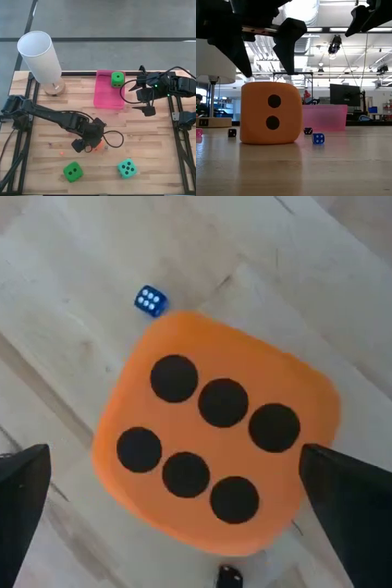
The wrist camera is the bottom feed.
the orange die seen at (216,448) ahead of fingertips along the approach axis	0.5 inches.
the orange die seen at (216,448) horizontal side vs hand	Right.
